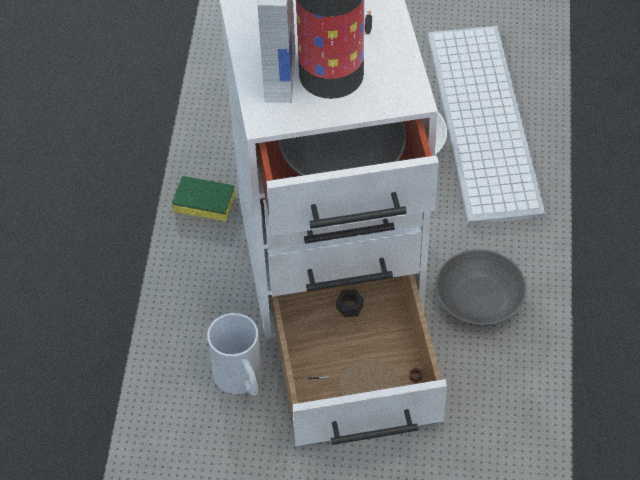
- the bowl at (481,286) to point (439,40) dist: 2 ft
- the sponge at (203,198) to the mug at (235,340) dist: 1 ft
- the keyboard at (484,126) to point (531,438) dist: 2 ft
- point (336,406) to point (110,13) dist: 7 ft
- the sponge at (203,198) camera depth: 8 ft
- lens-to-keyboard at (484,126) distance: 8 ft
- deeper of the mug at (235,340) and point (470,72): point (470,72)
- depth at the bowl at (481,286): 8 ft
